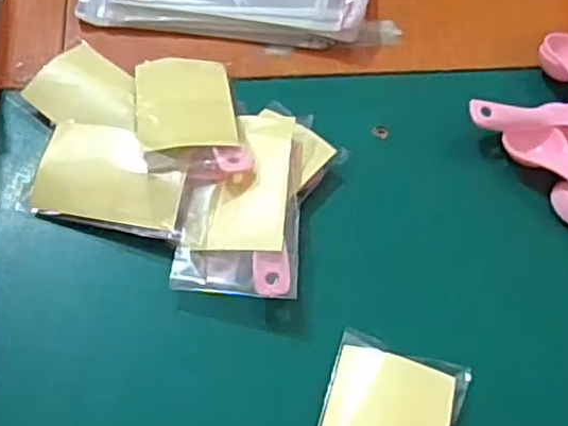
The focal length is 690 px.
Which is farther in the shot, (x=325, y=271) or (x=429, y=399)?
(x=325, y=271)

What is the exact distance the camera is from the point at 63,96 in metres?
0.445

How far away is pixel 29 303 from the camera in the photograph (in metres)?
0.381

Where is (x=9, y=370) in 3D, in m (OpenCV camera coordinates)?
(-0.148, 0.084, 0.361)

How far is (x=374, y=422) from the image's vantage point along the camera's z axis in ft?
1.189

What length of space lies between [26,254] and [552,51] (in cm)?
36.9

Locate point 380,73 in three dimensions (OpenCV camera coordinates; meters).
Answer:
(0.066, -0.097, 0.487)

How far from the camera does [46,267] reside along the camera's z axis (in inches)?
15.36

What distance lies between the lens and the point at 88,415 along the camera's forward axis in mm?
358

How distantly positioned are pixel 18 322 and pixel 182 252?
0.324 feet

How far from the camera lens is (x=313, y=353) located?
381 mm

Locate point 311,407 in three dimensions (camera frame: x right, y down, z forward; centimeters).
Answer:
(1.3, 10.0, 36.6)

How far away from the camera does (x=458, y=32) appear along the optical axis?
50.9cm

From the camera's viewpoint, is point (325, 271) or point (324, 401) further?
point (325, 271)

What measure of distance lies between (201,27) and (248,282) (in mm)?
207

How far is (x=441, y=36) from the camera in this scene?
1.655ft

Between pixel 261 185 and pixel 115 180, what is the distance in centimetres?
8.8

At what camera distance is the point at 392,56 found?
492mm

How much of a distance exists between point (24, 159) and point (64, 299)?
0.329 ft

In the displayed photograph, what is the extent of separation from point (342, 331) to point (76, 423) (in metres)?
0.149
